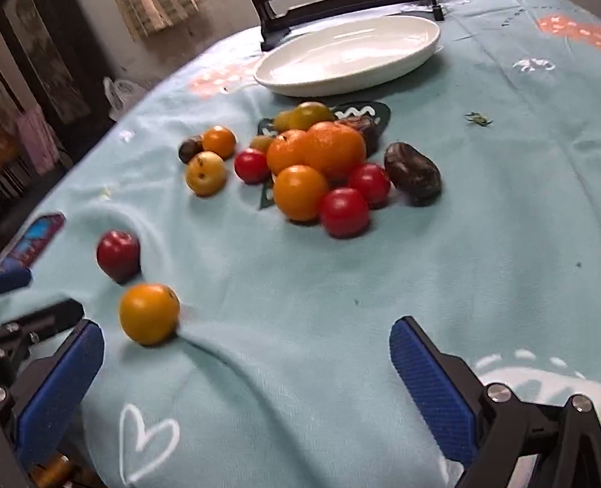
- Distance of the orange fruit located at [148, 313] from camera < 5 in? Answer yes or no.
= No.
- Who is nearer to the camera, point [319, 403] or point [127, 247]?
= point [319, 403]
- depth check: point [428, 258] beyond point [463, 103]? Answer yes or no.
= No.
